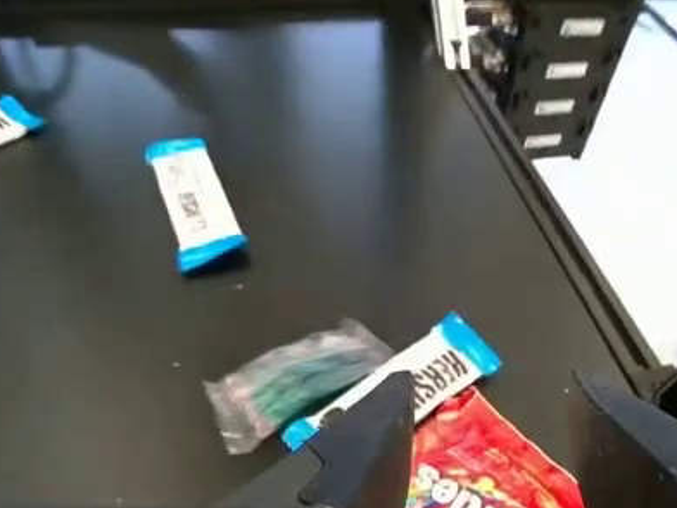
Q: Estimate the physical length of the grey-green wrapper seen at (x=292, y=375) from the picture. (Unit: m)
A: Around 0.075 meters long.
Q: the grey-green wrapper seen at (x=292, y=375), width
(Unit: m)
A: Probably around 0.030 meters.
